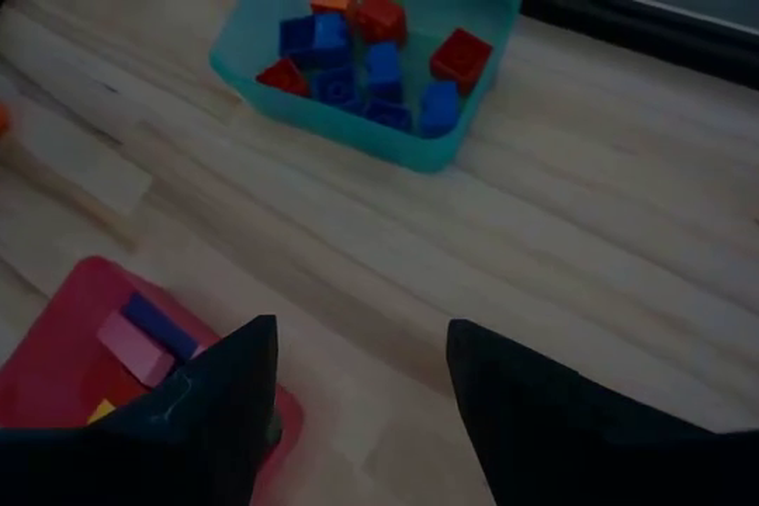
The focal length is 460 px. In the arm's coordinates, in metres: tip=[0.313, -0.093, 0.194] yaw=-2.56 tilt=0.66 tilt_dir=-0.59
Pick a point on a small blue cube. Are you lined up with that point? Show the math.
Small blue cube: pixel (381, 62)
Spot straight below the gripper: (431, 356)
Offset right in the image ≈ -0.022 m
Offset up in the image ≈ 0.201 m
Image right, in the arm's axes = (cos(yaw), sin(yaw)) = (cos(-2.56), sin(-2.56)) = (-0.836, -0.549)
Image up, in the arm's axes = (-sin(yaw), cos(yaw)) = (0.549, -0.836)
Move = offset right * image right + offset up * image up = -0.022 * (-0.836, -0.549) + 0.201 * (0.549, -0.836) = (0.129, -0.156) m
Target = tip + move = (0.313, -0.093) + (0.129, -0.156) = (0.442, -0.249) m
Length of the move = sqrt(0.129^2 + (-0.156)^2) = 0.202 m
Lined up (within 0.02 m)? 0.202 >= 0.02, so no
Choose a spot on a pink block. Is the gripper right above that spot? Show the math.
Pink block: pixel (144, 357)
Spot straight below the gripper: (431, 356)
Offset right in the image ≈ -0.191 m
Offset up in the image ≈ -0.001 m
Image right, in the arm's axes = (cos(yaw), sin(yaw)) = (cos(-2.56), sin(-2.56)) = (-0.836, -0.549)
Image up, in the arm's axes = (-sin(yaw), cos(yaw)) = (0.549, -0.836)
Move = offset right * image right + offset up * image up = -0.191 * (-0.836, -0.549) + (-0.001) * (0.549, -0.836) = (0.159, 0.106) m
Target = tip + move = (0.313, -0.093) + (0.159, 0.106) = (0.472, 0.013) m
Length of the move = sqrt(0.159^2 + 0.106^2) = 0.191 m
Lined up (within 0.02 m)? 0.191 >= 0.02, so no
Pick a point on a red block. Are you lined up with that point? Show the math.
Red block: pixel (458, 58)
Spot straight below the gripper: (431, 356)
Offset right in the image ≈ 0.031 m
Offset up in the image ≈ 0.205 m
Image right, in the arm's axes = (cos(yaw), sin(yaw)) = (cos(-2.56), sin(-2.56)) = (-0.836, -0.549)
Image up, in the arm's axes = (-sin(yaw), cos(yaw)) = (0.549, -0.836)
Move = offset right * image right + offset up * image up = 0.031 * (-0.836, -0.549) + 0.205 * (0.549, -0.836) = (0.087, -0.188) m
Target = tip + move = (0.313, -0.093) + (0.087, -0.188) = (0.400, -0.281) m
Length of the move = sqrt(0.087^2 + (-0.188)^2) = 0.207 m
Lined up (within 0.02 m)? 0.207 >= 0.02, so no
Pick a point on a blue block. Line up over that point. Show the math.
Blue block: pixel (144, 315)
Spot straight below the gripper: (431, 356)
Offset right in the image ≈ -0.205 m
Offset up in the image ≈ 0.029 m
Image right, in the arm's axes = (cos(yaw), sin(yaw)) = (cos(-2.56), sin(-2.56)) = (-0.836, -0.549)
Image up, in the arm's axes = (-sin(yaw), cos(yaw)) = (0.549, -0.836)
Move = offset right * image right + offset up * image up = -0.205 * (-0.836, -0.549) + 0.029 * (0.549, -0.836) = (0.187, 0.088) m
Target = tip + move = (0.313, -0.093) + (0.187, 0.088) = (0.500, -0.005) m
Length of the move = sqrt(0.187^2 + 0.088^2) = 0.207 m
Lined up already (within 0.02 m)? 0.207 >= 0.02, so no
